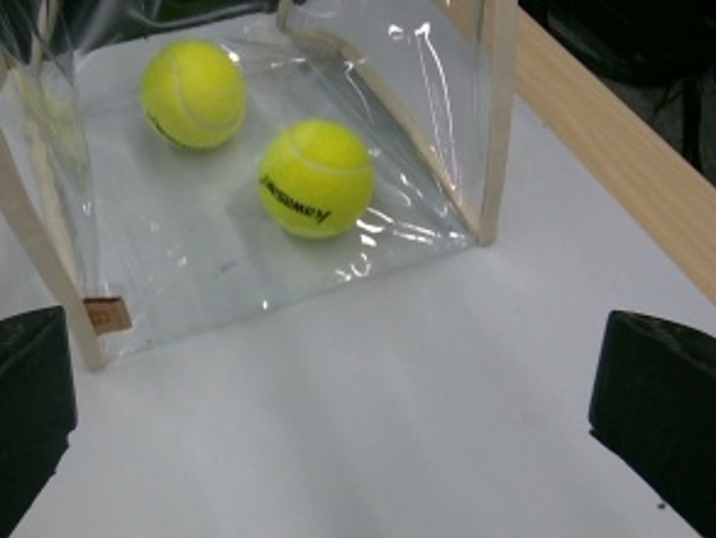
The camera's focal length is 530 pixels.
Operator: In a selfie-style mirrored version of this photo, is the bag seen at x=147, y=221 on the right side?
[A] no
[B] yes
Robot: [B]
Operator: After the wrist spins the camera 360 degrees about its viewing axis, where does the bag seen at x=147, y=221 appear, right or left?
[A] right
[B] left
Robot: [B]
